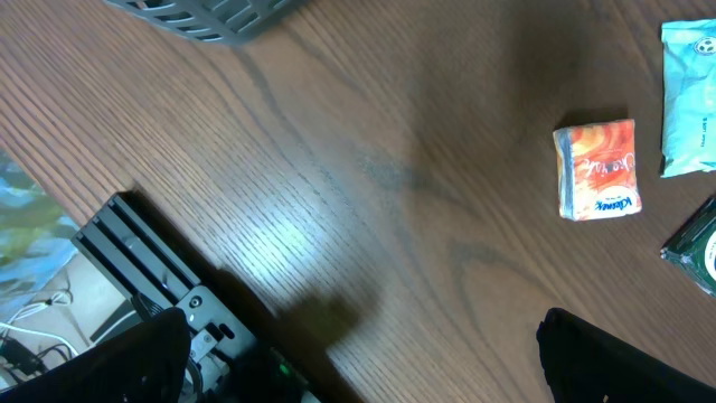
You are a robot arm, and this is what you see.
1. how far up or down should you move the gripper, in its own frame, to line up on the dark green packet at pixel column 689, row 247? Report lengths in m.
For the arm to point straight at the dark green packet at pixel column 689, row 247, its up/down shift in the gripper's frame is 0.087 m down.
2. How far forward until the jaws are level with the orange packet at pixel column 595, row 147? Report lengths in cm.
To be level with the orange packet at pixel column 595, row 147, the gripper must still advance 18.9 cm.
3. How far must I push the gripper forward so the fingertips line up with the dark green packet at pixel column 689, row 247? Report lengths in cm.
The remaining forward travel before the fingers are even with the dark green packet at pixel column 689, row 247 is 17.1 cm.
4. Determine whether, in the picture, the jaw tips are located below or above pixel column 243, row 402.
The jaw tips appear above pixel column 243, row 402 in the picture.
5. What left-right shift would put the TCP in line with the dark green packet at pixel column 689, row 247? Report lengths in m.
In the left-right direction, the dark green packet at pixel column 689, row 247 is displaced from the claw by 0.262 m right.
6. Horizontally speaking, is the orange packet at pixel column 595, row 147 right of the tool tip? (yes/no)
yes
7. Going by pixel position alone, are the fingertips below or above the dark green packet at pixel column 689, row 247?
In the image, the fingertips are below the dark green packet at pixel column 689, row 247.
